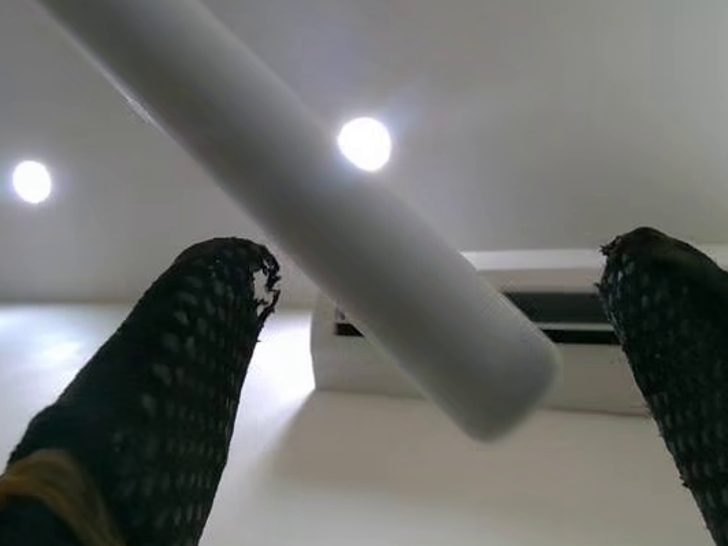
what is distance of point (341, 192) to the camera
The depth is 9.1 centimetres.
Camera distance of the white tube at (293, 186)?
About 9.1 centimetres from the camera.
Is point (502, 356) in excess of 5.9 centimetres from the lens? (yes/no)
yes
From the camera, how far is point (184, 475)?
6.6 centimetres from the camera.
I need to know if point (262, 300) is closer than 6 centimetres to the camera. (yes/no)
no
